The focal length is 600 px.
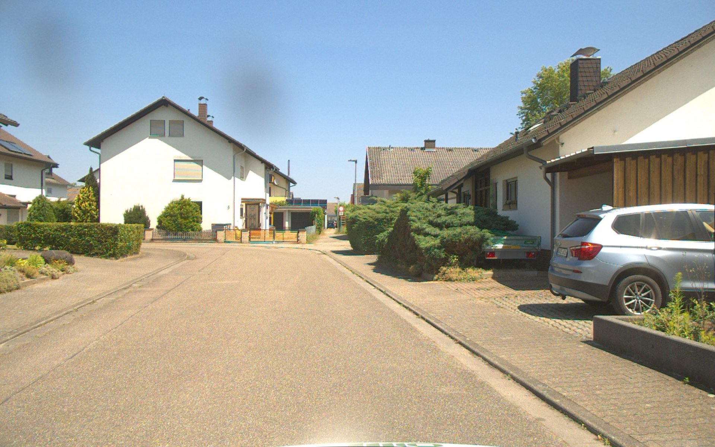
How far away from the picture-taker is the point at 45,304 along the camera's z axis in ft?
37.0

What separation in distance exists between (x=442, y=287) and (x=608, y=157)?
445 cm

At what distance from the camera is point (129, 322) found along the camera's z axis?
9327mm

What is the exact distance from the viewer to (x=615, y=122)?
15570mm

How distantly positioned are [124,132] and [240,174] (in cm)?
845

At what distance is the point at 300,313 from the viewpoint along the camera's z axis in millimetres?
10040

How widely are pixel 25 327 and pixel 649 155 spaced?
11621 mm

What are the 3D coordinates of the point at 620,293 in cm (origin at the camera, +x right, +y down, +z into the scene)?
(385, 105, 900)

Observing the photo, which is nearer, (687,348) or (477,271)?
(687,348)

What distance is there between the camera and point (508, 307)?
10.4 meters

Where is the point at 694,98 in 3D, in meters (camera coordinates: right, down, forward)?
(8.57, -3.00, 15.57)

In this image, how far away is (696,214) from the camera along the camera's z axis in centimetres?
1039

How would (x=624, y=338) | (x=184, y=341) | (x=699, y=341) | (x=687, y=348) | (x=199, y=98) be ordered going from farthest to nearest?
(x=199, y=98) > (x=184, y=341) > (x=624, y=338) > (x=699, y=341) > (x=687, y=348)

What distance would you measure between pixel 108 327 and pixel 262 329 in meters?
2.36

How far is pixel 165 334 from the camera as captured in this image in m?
8.27

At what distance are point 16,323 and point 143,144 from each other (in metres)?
34.9

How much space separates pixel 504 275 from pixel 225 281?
7.15 meters

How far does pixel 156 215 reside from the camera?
42.1m

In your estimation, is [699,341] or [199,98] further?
[199,98]

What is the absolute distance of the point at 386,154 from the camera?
1898 inches

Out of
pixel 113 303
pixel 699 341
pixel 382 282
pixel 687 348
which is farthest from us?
pixel 382 282

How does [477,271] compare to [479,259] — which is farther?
[479,259]

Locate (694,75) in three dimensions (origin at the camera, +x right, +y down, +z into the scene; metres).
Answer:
(8.56, -3.55, 15.55)
